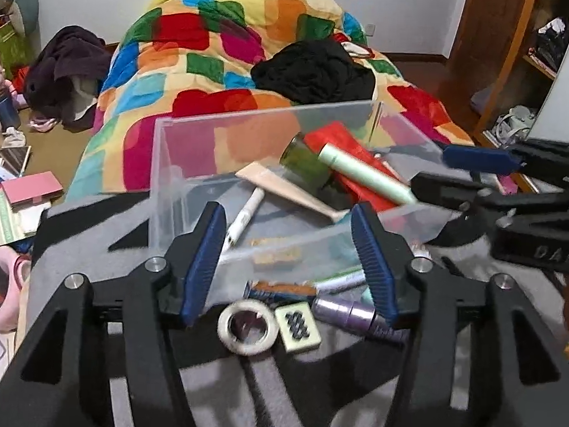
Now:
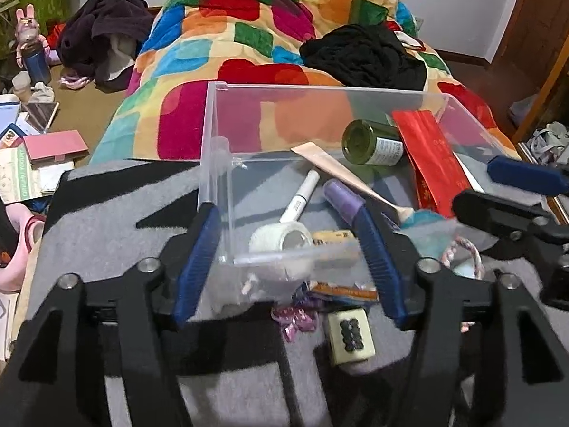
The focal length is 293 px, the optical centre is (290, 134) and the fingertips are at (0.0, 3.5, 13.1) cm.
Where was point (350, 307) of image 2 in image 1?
[294, 302]
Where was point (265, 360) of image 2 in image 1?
[225, 352]
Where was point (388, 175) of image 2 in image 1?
[327, 184]
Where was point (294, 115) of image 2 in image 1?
[242, 139]
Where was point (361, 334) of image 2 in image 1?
[305, 324]
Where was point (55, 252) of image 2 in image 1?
[43, 283]
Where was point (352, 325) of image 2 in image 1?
[296, 317]
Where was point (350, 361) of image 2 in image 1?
[298, 348]
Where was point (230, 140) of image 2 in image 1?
[183, 168]
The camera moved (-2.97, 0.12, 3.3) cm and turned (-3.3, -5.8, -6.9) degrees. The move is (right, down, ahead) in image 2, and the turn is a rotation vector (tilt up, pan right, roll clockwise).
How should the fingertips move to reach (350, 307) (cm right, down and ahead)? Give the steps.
Same point in image 1: (294, 302)
Lens distortion: too large to triangulate
Estimated depth ≈ 15.9 cm
Right of the camera ≈ 3.8 cm
Down from the camera ≈ 11.0 cm
Offset = (right, down, depth) - fingertips = (3.8, 11.0, 15.9) - (0.0, 3.5, 13.1) = (3.8, 7.5, 2.8) cm
Would the fingertips close on that exact spot? no
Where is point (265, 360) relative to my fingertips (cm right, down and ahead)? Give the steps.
Same point in image 1: (225, 352)
Lens distortion: large, but it mostly cancels out here
With the camera's turn undone = (225, 352) rotated by (3.3, 5.8, 6.9) degrees = (234, 316)
Shift in y = 316 - 360 = -44 px
Pixels from centre = 316 - 134 = 182 px
Depth = (focal length × move down - pixels from centre × move ahead) / shift = (293 × 0.12 - 182 × 3.3) / (-44) = (35.16 - 600.6) / (-44) = -565.44 / (-44) = 12.9 cm
Right of the camera ≈ -1.4 cm
Down from the camera ≈ 12.8 cm
Offset = (right, down, depth) - fingertips = (-1.4, 12.8, 12.9) - (0.0, 3.5, 13.1) = (-1.4, 9.3, -0.2) cm
Would the fingertips close on that exact spot? no
